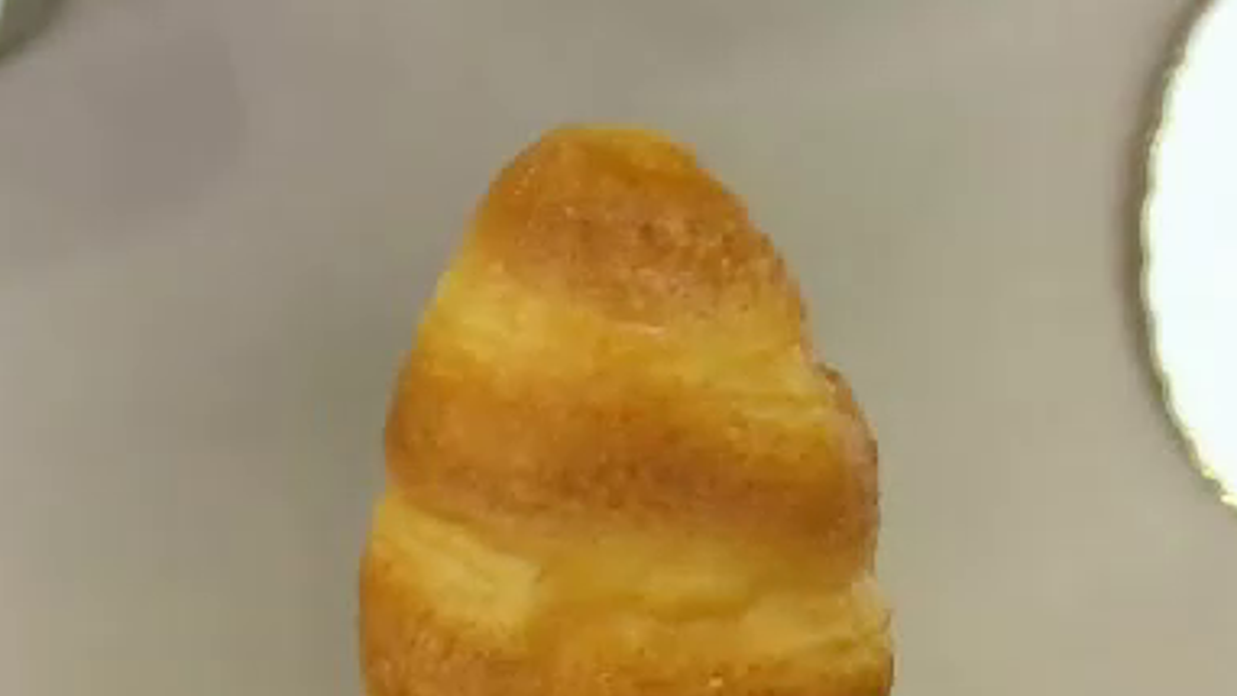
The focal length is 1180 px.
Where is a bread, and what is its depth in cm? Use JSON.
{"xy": [629, 665], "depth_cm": 9.4}
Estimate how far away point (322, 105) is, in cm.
33.0
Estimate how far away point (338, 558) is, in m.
0.368
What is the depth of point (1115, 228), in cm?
32.1
